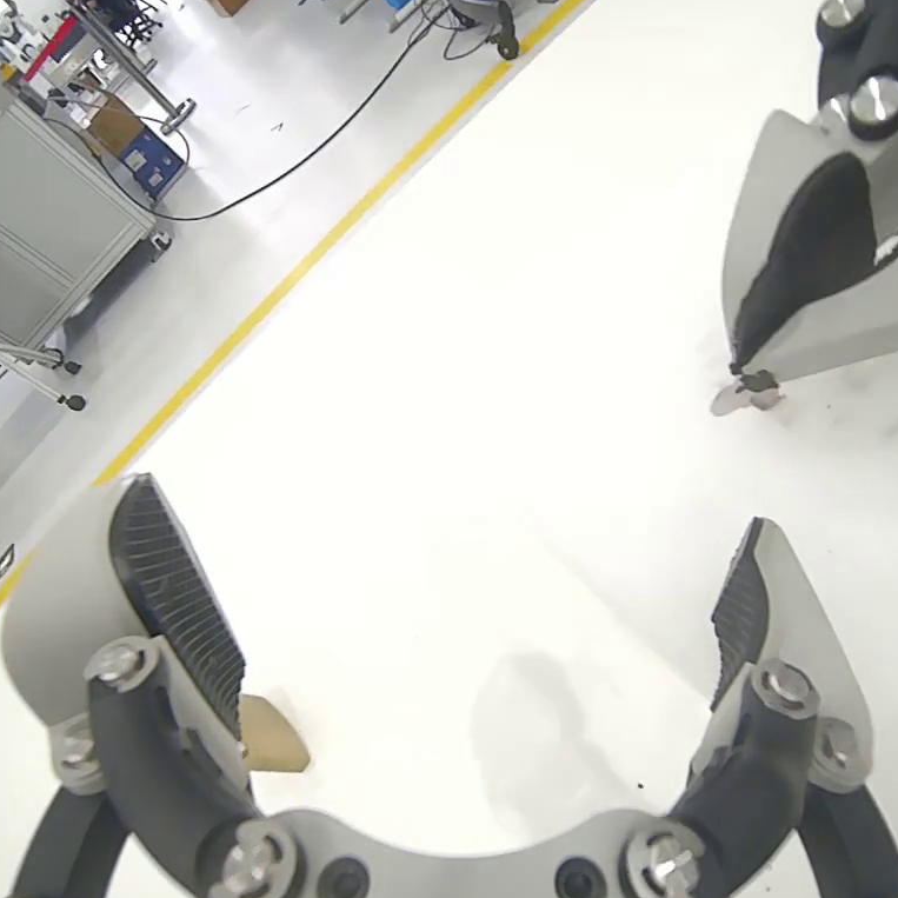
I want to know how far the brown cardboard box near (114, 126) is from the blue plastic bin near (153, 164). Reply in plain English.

The blue plastic bin near (153, 164) lies at a distance from the brown cardboard box near (114, 126) of about 23.9 centimeters.

